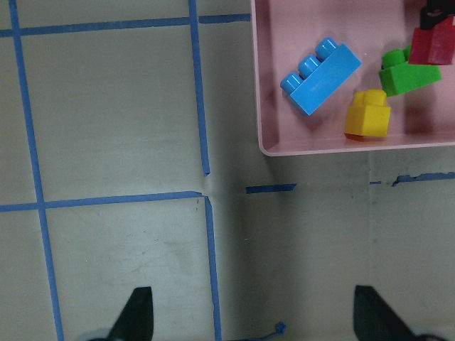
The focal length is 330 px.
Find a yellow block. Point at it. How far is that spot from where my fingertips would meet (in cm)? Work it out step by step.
Where the fingertips would meet: at (254, 290), depth ~ 16.0 cm
Yellow block: at (368, 113), depth ~ 40.6 cm
Forward = object depth - fingertip depth = 40.6 - 16.0 = 24.6 cm
Right of the fingertips ~ 15.9 cm
Down from the fingertips ~ -13.0 cm
Total distance = sqrt(forward**2 + right**2 + down**2) = sqrt(24.6**2 + 15.9**2 + (-13.0)**2) = 32.0 cm
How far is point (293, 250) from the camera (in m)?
0.494
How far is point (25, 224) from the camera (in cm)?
47.7
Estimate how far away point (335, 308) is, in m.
0.508
